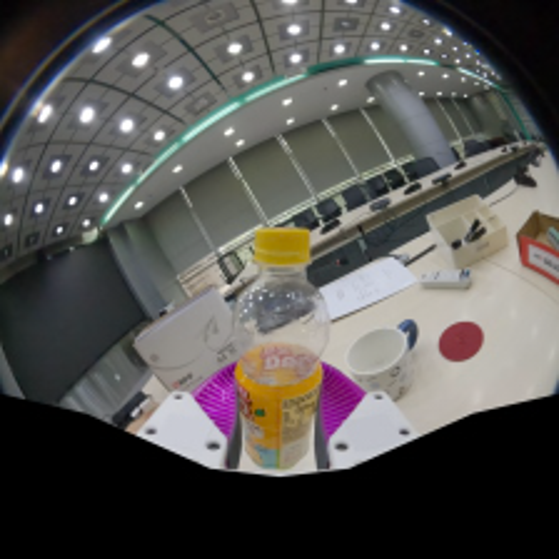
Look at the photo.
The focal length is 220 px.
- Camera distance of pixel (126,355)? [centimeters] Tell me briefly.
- Along the camera's viewing axis, pixel (126,355) is 308.4 cm out.
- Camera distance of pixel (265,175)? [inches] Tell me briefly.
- The range from the camera to pixel (265,175) is 193.1 in.
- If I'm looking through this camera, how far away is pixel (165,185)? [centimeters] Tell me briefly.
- From the viewpoint of this photo, pixel (165,185) is 400.2 cm away.
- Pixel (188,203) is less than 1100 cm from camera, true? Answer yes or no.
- Yes
